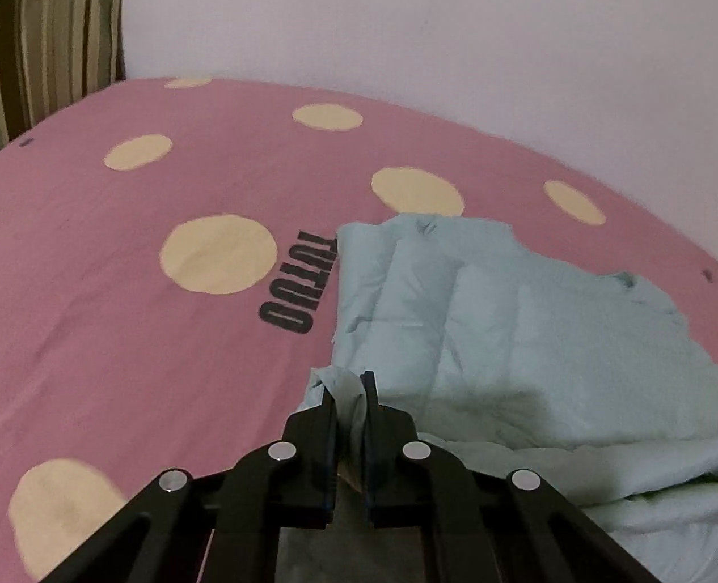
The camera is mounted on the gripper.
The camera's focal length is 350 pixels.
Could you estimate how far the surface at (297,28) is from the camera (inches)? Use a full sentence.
Measured from the camera, the surface at (297,28) is 20.9 inches away.

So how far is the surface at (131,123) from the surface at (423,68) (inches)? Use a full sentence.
The direct distance between the surface at (131,123) and the surface at (423,68) works out to 20.4 inches.

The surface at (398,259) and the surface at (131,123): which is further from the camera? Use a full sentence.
Of the surface at (398,259) and the surface at (131,123), the more remote from the camera is the surface at (131,123).

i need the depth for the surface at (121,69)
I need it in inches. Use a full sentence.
The range from the camera to the surface at (121,69) is 26.0 inches.

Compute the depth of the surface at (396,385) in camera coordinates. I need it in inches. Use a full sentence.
In this image, the depth of the surface at (396,385) is roughly 8.1 inches.

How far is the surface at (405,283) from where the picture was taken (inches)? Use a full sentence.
By my estimate, the surface at (405,283) is 9.9 inches from the camera.

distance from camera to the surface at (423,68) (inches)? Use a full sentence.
Measured from the camera, the surface at (423,68) is 21.0 inches away.

